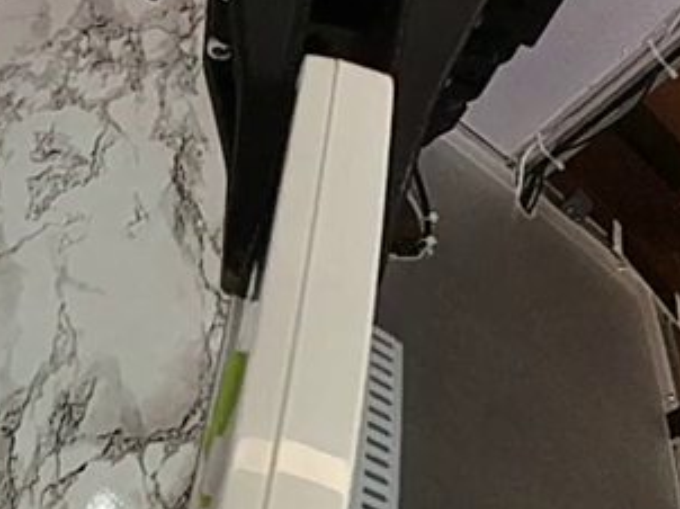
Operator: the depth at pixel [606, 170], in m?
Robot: 2.121 meters.
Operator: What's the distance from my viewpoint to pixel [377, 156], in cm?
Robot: 10.9 centimeters.
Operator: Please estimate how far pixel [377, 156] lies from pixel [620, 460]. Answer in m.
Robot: 0.591 meters.
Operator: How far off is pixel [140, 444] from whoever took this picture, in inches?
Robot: 13.1 inches.
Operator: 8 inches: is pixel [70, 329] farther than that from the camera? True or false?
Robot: True.
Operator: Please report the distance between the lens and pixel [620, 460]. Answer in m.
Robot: 0.616 meters.
